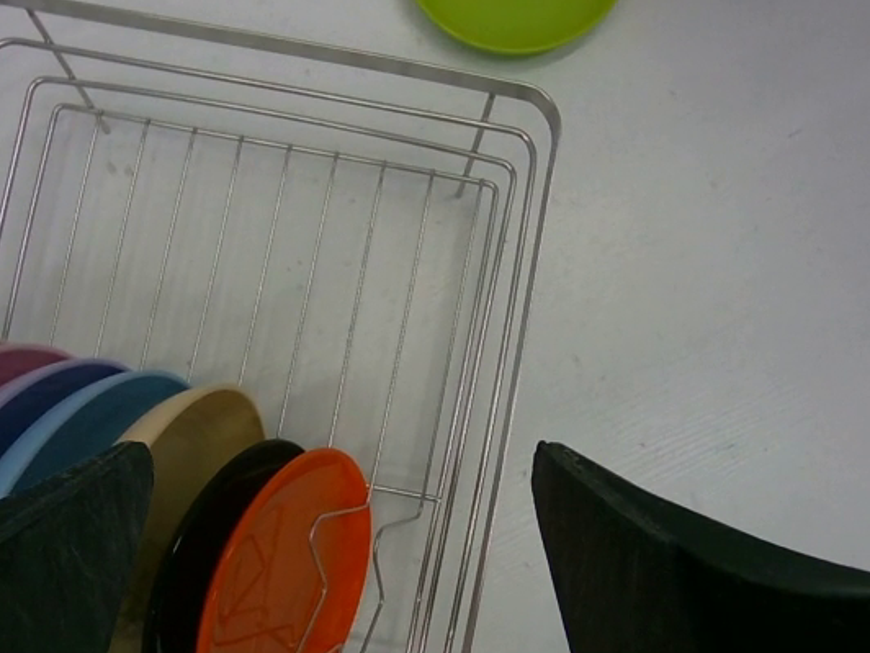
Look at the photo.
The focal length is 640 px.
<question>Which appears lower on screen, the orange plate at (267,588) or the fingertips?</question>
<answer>the orange plate at (267,588)</answer>
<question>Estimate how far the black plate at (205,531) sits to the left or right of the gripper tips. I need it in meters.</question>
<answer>0.059 meters to the left</answer>
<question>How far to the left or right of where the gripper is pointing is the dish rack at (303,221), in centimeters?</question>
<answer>3.2 centimeters to the left</answer>
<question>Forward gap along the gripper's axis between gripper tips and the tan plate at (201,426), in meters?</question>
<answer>about 0.072 meters</answer>
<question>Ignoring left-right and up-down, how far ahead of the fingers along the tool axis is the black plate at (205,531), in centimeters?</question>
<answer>about 3.7 centimeters</answer>
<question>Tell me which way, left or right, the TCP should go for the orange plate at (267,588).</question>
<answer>left</answer>
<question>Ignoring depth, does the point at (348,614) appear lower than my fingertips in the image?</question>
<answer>yes</answer>
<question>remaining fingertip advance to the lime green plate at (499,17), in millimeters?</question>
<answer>about 353 millimeters</answer>
